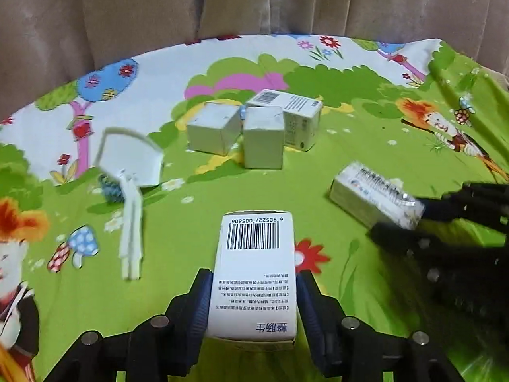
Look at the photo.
### Is the long handle most distant from the left or right edge of the photo?
(A) left
(B) right
B

### Say someone nudges the long handle straight toward the middle of the picture. Would it slide left or right?
(A) left
(B) right
B

